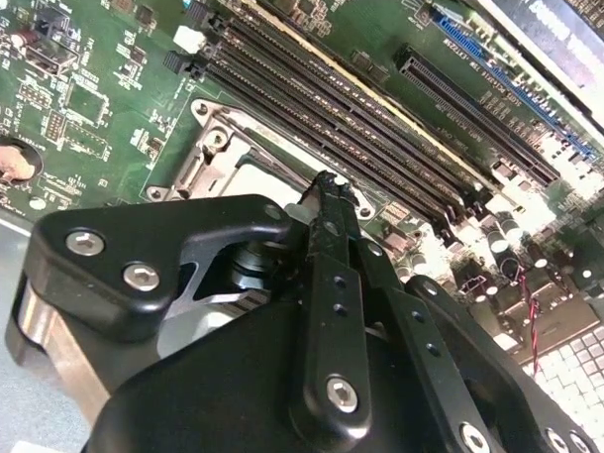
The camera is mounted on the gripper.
(1) camera to the spot at [159, 44] distance pls
A. 6.3 inches B. 9.6 inches C. 22.3 inches D. 14.6 inches
Solution: A
(2) Check which of the spot at [156, 192] and the spot at [292, 124] is farther from the camera.
A. the spot at [156, 192] B. the spot at [292, 124]
Solution: A
(3) Guess how far the spot at [336, 103] is from the lens.
A. 3.2 inches B. 13.2 inches C. 6.5 inches D. 26.6 inches
Solution: C
(4) Depth of the spot at [139, 213] from the viewer?
A. 3.3 inches B. 5.7 inches
Solution: A
